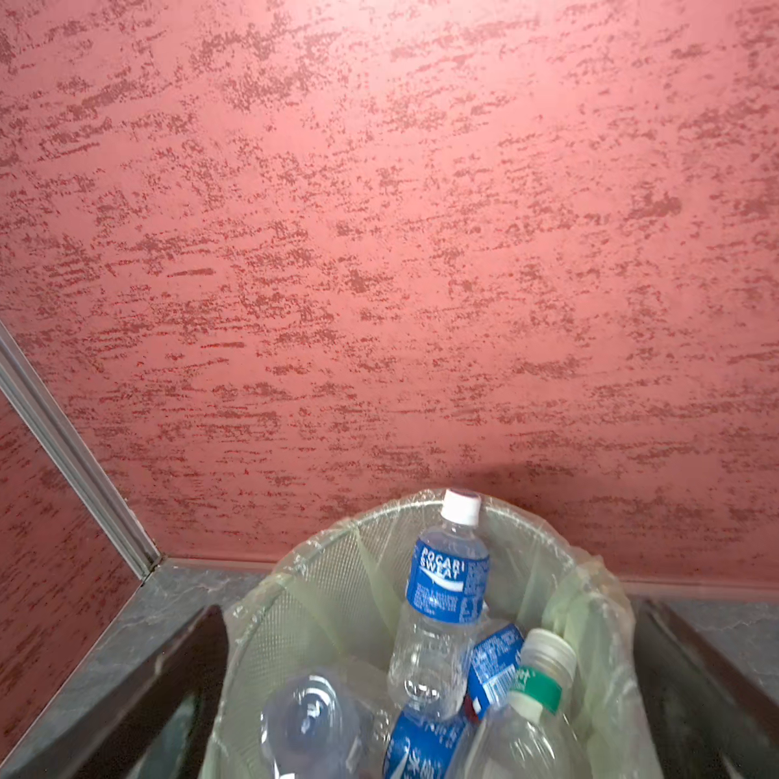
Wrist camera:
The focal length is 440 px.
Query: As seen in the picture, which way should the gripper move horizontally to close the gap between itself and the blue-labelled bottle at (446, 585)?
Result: Right.
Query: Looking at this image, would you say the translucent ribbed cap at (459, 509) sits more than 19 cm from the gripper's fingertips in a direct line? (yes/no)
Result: Yes.
